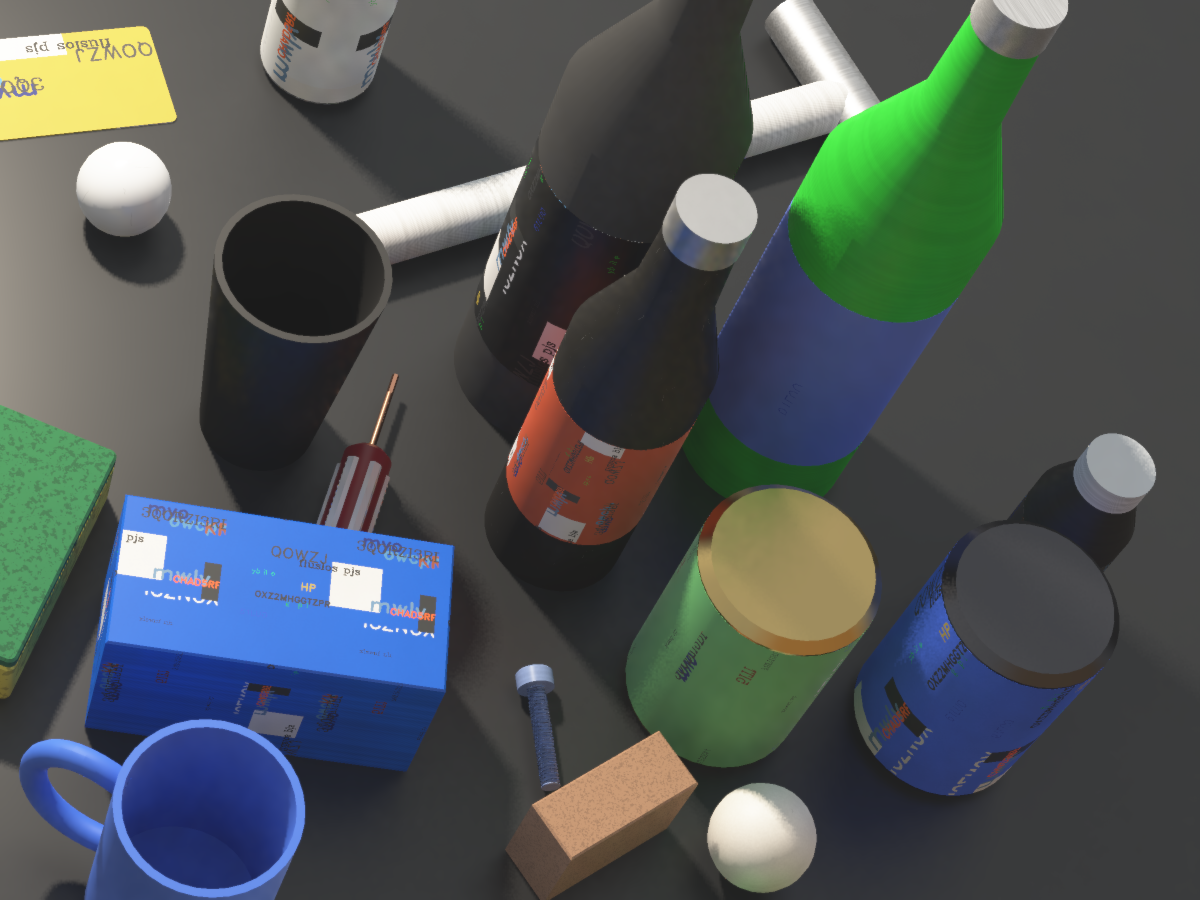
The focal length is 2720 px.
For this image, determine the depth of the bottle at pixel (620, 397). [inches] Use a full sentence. Measured from the camera, the bottle at pixel (620, 397) is 39.8 inches away.
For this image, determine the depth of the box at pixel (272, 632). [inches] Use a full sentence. Measured from the camera, the box at pixel (272, 632) is 39.5 inches away.
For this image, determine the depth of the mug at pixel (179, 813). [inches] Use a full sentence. Measured from the camera, the mug at pixel (179, 813) is 40.0 inches away.
